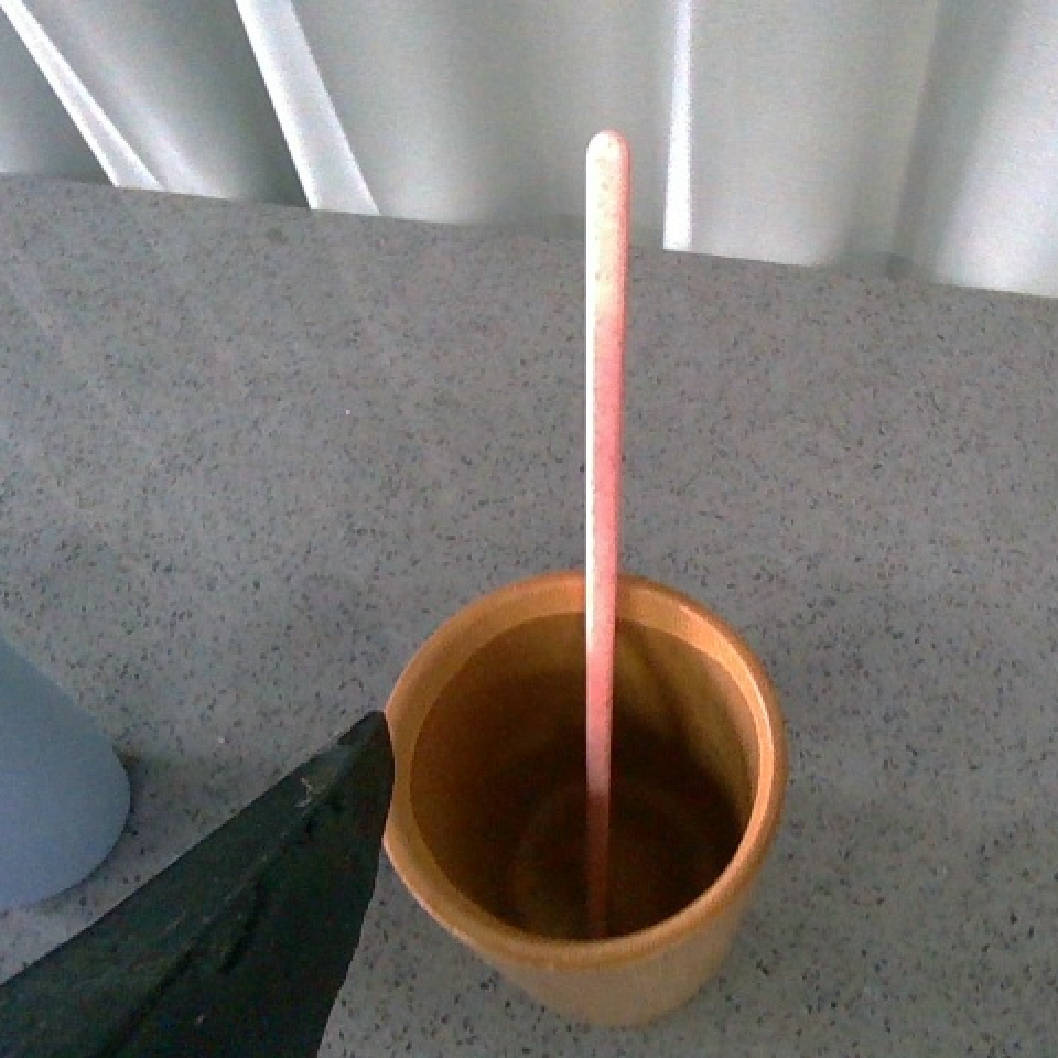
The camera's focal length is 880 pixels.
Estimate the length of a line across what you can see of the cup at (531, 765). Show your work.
True size ≈ 7.9 cm
Opposite edges: (386, 705), (761, 861)
Apparent size = sqrt((761 - 386)^2 + (861 - 705)^2) = 406 px
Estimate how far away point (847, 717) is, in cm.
30.8
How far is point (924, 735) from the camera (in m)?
0.303
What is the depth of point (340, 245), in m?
0.459
